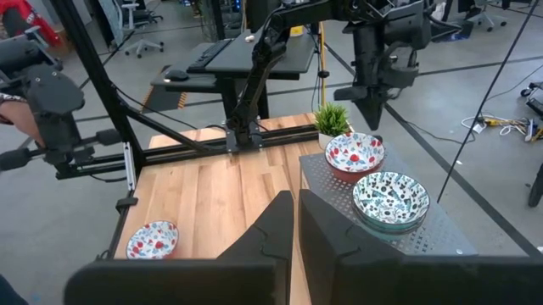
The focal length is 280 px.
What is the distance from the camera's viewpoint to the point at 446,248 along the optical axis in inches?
18.25

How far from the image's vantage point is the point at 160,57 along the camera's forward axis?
4278 mm

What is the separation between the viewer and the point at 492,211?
1694 mm

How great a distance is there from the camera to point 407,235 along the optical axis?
487 millimetres

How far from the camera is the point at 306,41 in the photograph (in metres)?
1.394

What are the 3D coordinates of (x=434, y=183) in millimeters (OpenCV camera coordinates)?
(1150, 203, 1901)

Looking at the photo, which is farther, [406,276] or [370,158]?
[370,158]

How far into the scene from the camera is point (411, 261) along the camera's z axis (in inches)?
1.48

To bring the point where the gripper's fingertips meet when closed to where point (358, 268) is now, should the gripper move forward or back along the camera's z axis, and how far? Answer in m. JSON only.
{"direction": "back", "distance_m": 0.056}

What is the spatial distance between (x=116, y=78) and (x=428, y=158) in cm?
387.8

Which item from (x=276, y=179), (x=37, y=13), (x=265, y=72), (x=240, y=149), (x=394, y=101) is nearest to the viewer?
(x=265, y=72)

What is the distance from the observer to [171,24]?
510.0 centimetres

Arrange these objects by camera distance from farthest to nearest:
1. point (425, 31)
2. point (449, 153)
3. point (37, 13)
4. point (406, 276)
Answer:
1. point (37, 13)
2. point (449, 153)
3. point (425, 31)
4. point (406, 276)

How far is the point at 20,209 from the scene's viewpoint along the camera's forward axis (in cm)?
201.3

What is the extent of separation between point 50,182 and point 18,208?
275 millimetres

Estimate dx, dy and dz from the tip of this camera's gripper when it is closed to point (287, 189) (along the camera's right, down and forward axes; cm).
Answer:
(4.2, 8.5, 70.2)

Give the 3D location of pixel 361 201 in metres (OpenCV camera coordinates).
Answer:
(0.164, 0.083, 0.487)

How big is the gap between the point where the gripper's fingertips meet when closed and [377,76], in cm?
49.0

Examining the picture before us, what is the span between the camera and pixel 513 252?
1479 mm

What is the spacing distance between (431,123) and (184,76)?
217.6cm

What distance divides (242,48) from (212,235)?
0.982m

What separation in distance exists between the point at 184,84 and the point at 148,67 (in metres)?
3.161

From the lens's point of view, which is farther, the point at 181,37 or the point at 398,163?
the point at 181,37

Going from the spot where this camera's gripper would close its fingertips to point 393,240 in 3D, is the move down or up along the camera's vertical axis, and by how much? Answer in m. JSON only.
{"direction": "down", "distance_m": 0.123}

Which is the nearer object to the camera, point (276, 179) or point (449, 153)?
point (276, 179)

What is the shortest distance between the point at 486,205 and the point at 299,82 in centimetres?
218.6

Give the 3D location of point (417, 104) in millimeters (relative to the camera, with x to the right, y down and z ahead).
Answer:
(1469, -495, 2722)
